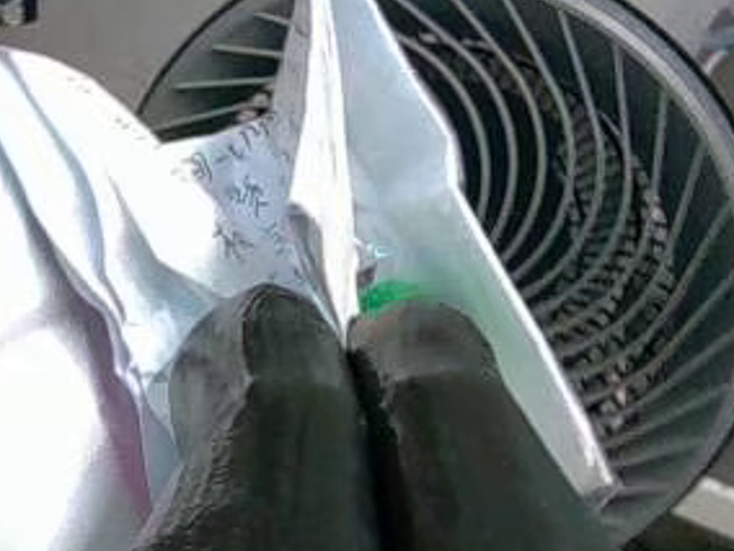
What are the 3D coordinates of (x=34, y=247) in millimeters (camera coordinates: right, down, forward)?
(-39, -3, 120)

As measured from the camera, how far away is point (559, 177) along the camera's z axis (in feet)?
1.291

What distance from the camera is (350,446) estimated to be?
0.230 feet

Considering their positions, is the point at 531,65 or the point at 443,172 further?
the point at 531,65

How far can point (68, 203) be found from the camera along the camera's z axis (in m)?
0.120

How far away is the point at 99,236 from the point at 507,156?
289 millimetres

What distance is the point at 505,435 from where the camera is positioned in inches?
2.83

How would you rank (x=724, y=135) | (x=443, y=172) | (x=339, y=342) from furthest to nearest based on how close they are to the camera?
(x=724, y=135)
(x=443, y=172)
(x=339, y=342)

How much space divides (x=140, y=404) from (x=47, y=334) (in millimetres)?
14

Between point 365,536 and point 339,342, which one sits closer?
point 365,536

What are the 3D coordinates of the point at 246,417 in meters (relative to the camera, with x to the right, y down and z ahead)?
(-0.008, 0.010, 0.070)

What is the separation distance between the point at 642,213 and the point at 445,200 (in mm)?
270

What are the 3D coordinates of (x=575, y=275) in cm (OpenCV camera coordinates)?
(7.6, 0.1, 40.0)

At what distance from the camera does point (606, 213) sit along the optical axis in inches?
15.43

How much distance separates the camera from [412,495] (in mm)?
67

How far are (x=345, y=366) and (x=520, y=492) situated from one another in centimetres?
2.8

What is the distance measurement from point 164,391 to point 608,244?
296 mm

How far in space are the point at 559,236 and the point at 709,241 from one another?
0.051 m

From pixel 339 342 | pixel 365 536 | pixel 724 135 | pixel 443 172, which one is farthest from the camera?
pixel 724 135

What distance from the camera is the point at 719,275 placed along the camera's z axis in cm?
38.6

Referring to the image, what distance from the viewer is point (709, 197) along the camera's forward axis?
38.0 centimetres

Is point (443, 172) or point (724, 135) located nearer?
point (443, 172)

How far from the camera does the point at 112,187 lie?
0.399 feet
